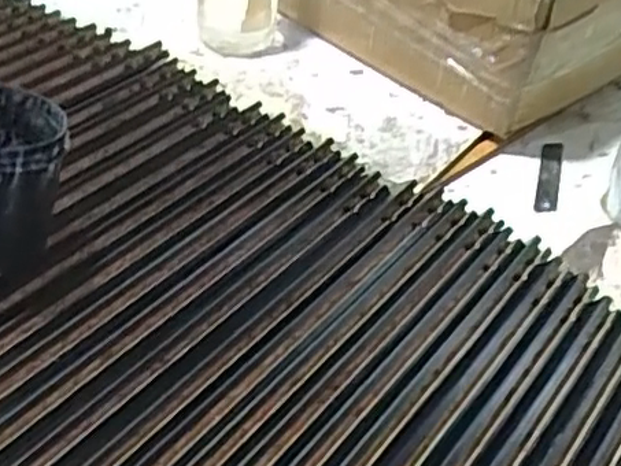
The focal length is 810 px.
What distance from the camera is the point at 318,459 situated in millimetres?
388

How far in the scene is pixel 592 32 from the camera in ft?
2.191

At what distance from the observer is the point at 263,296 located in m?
0.458

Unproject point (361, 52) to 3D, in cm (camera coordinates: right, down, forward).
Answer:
(4.7, -16.7, 75.5)

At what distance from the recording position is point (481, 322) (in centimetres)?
46.9

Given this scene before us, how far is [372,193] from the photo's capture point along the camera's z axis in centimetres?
53.9

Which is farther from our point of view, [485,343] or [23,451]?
[485,343]

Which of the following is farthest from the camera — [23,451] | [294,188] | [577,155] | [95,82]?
[577,155]

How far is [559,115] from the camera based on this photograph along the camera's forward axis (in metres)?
0.736

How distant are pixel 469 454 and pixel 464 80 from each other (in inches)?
13.95

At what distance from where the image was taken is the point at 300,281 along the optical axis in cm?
46.7

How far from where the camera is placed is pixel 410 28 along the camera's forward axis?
69.7cm

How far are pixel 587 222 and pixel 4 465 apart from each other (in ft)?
1.494

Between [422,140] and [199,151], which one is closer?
[199,151]

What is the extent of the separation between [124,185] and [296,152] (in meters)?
0.121

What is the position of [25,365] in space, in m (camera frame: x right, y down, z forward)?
(-0.143, 0.066, 0.401)

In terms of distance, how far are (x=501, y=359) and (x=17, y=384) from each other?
0.836 feet

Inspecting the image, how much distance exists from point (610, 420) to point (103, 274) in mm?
283

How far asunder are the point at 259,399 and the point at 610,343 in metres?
0.203

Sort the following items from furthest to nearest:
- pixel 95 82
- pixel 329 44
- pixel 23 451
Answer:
pixel 329 44, pixel 95 82, pixel 23 451

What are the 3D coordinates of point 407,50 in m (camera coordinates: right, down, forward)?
(0.085, -0.160, 0.716)

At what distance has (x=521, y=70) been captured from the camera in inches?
24.66

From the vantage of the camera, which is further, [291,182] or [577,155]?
[577,155]
